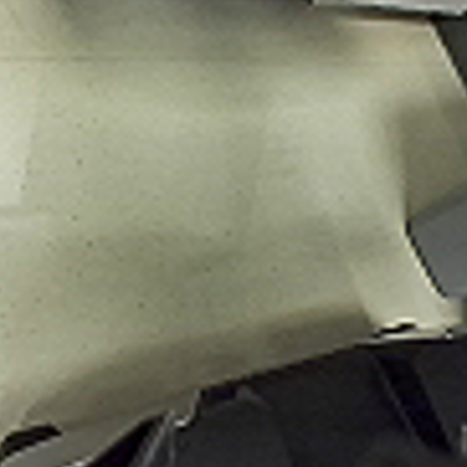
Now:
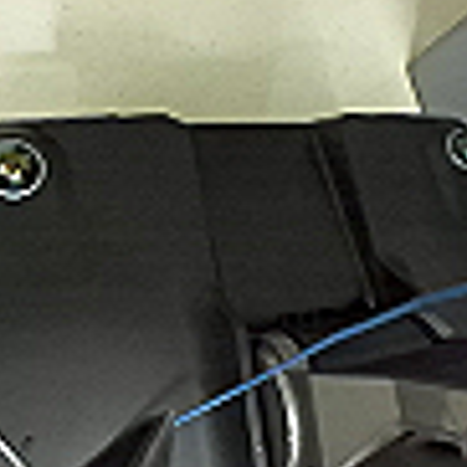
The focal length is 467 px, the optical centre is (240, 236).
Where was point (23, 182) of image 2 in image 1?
out of view
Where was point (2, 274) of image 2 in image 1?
out of view
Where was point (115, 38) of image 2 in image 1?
[131, 244]
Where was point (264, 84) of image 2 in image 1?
[281, 268]
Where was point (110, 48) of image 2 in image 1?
[127, 256]
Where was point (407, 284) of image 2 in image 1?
out of view
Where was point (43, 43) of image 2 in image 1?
[57, 263]
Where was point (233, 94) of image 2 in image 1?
[253, 285]
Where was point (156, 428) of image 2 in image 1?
on the gripper
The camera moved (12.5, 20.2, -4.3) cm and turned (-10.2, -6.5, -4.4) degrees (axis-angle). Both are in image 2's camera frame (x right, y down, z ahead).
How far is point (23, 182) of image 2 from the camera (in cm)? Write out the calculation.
In image 1: out of view, so can't triangulate
Depth by eye ~ 41.4 cm
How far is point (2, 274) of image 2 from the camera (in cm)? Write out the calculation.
In image 1: out of view, so can't triangulate
Depth by eye ~ 40.2 cm
